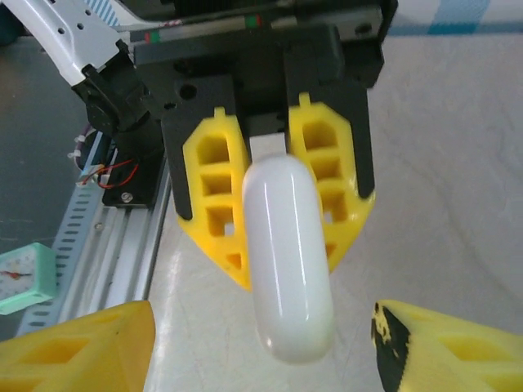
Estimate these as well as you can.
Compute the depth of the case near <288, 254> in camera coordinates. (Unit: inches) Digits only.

3.4

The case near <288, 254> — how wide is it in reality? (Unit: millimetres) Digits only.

21

